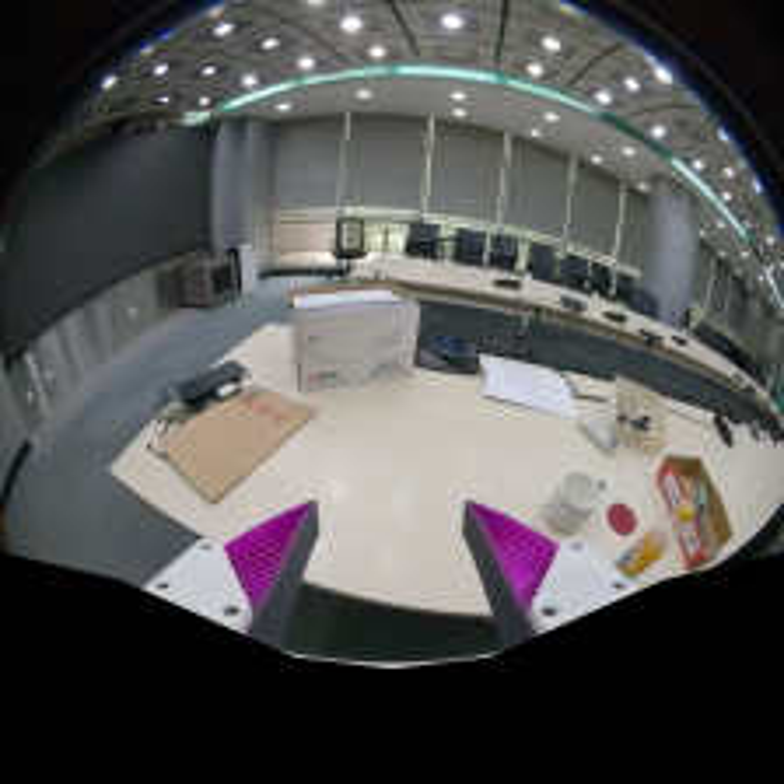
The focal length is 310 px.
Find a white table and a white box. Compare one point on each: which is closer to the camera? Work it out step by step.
White table: pixel (404, 456), depth ≈ 62.8 cm
White box: pixel (355, 337), depth ≈ 74.7 cm
Compare the depths: 62.8 < 74.7
Answer: white table
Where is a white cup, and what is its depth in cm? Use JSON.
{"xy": [572, 505], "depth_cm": 43.5}
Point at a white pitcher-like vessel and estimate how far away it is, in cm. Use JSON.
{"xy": [635, 418], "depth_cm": 65.1}
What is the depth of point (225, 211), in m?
3.446
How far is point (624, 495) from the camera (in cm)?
53.0
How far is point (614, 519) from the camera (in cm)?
47.4
